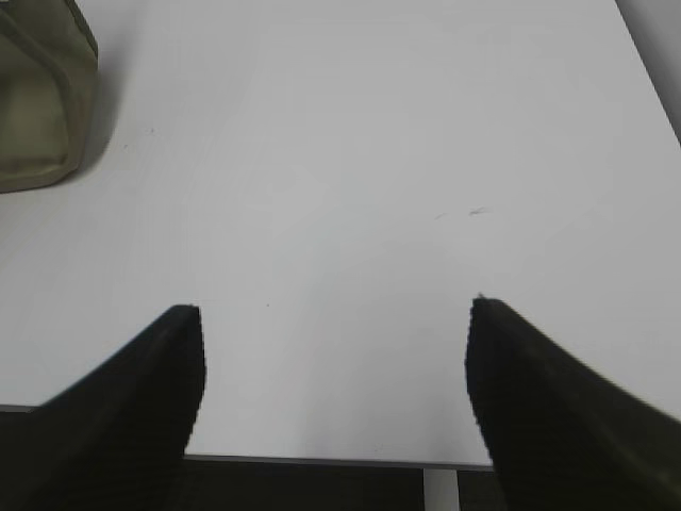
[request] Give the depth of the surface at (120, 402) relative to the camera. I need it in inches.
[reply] The surface at (120, 402) sits about 3.1 in away.
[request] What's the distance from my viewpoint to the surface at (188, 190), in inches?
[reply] Depth: 15.1 in.
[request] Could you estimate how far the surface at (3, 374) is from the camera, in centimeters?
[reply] The depth is 30.9 cm.
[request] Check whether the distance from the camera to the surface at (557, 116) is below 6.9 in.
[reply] nope
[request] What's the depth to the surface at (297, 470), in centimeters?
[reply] 29.8 cm from the camera.
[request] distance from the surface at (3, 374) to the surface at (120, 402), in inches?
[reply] That's roughly 11.3 in.
